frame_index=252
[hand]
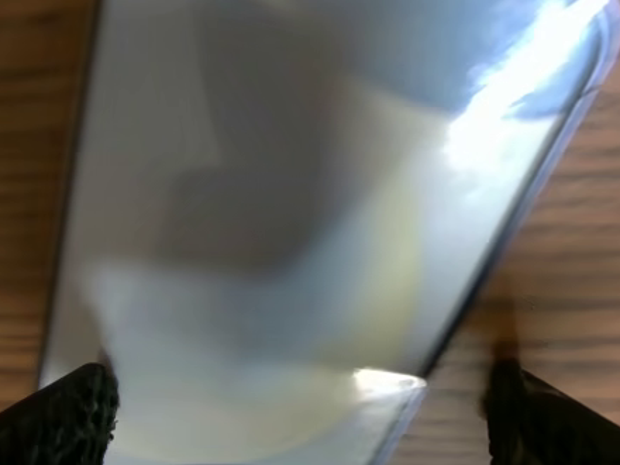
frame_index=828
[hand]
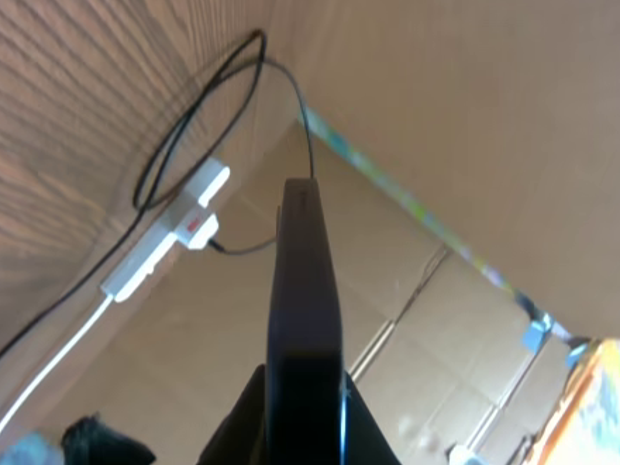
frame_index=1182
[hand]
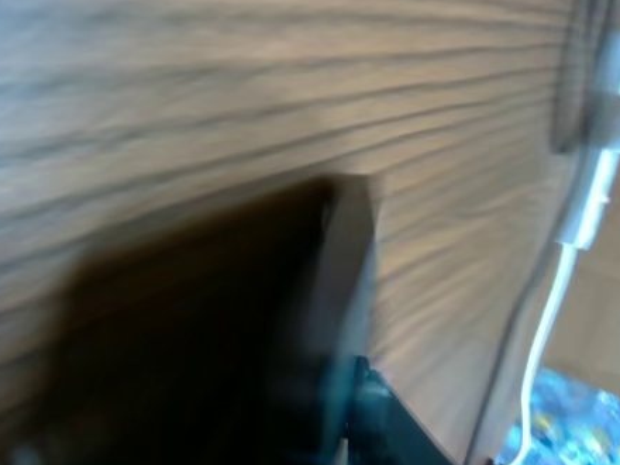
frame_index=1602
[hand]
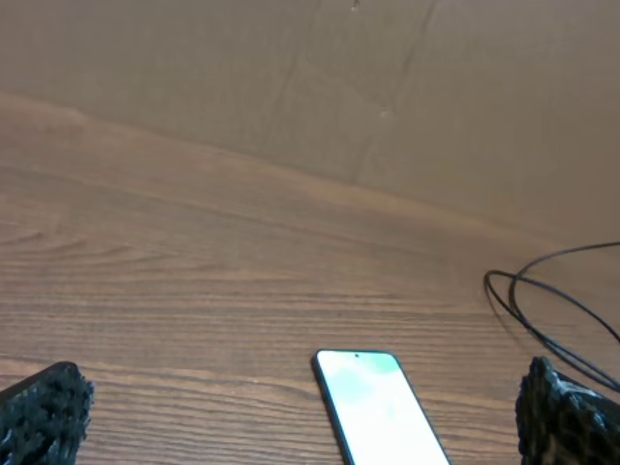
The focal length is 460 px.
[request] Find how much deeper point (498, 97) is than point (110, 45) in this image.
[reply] 5.6 inches
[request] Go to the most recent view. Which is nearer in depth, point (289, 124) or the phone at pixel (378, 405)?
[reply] the phone at pixel (378, 405)
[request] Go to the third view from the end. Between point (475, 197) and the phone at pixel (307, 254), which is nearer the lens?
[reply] the phone at pixel (307, 254)
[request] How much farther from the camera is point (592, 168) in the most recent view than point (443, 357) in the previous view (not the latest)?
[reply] 21.2 inches
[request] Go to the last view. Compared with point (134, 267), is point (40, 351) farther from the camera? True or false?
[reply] false
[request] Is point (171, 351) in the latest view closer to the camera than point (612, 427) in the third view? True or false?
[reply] true
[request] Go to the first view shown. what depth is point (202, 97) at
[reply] 3.3 inches
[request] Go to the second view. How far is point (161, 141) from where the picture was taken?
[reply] 14.8 inches
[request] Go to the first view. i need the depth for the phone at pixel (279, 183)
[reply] 3.4 inches
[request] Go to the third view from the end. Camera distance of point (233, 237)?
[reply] 38.4 inches
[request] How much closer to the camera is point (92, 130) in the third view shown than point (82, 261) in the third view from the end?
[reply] 14.0 inches
